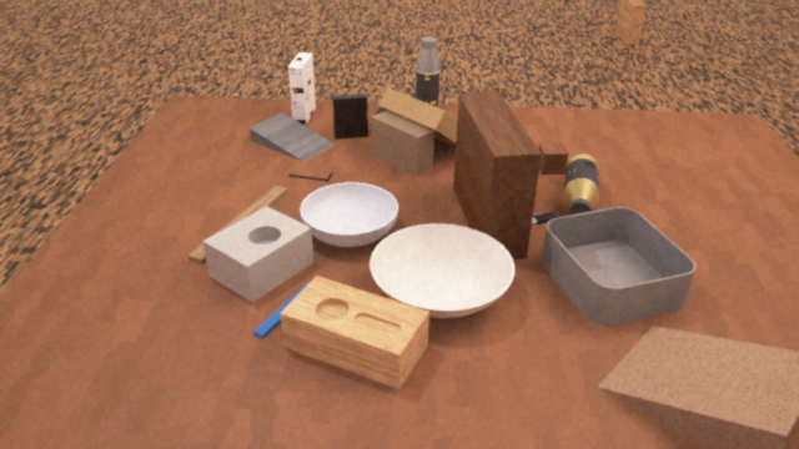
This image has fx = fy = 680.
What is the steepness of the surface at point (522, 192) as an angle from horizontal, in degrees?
90
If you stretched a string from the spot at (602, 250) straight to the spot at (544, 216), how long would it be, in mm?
102
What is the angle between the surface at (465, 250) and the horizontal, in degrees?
46
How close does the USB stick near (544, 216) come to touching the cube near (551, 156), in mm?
126
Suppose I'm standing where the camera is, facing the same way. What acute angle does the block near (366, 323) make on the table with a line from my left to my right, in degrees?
26
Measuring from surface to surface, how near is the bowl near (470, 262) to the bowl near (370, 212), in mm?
25
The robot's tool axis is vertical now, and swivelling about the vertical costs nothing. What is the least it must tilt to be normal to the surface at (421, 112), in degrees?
51
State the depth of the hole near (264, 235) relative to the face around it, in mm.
21
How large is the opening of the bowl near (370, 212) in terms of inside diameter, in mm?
133
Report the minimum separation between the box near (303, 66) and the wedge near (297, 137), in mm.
17
